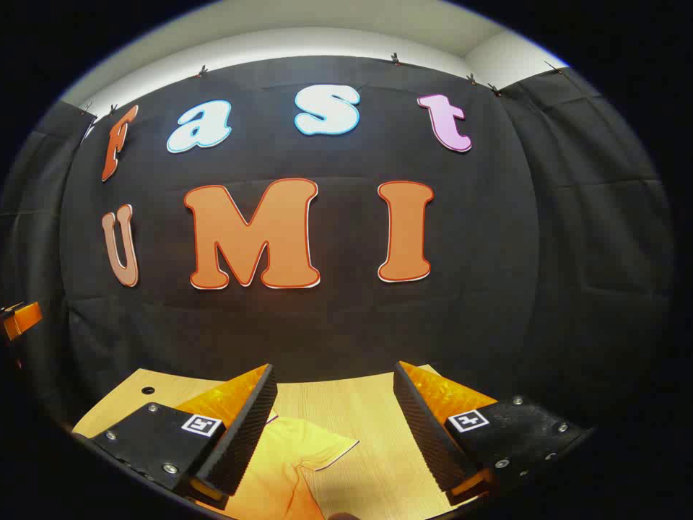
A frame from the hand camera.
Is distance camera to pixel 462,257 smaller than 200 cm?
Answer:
yes
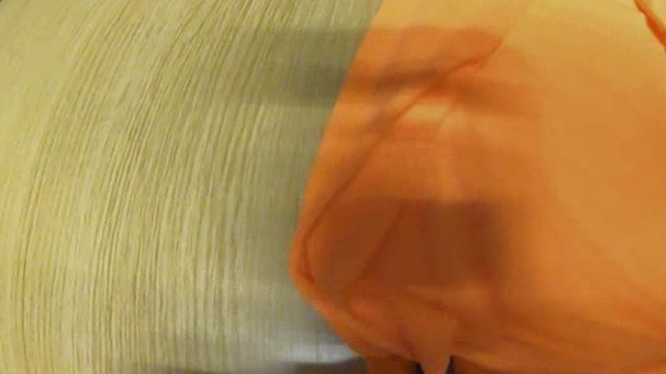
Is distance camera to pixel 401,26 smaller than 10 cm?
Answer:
no
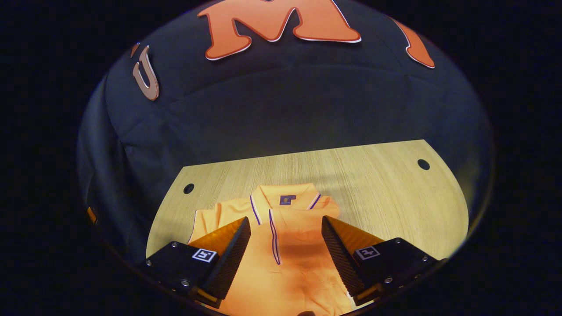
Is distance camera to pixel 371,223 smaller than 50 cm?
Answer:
yes
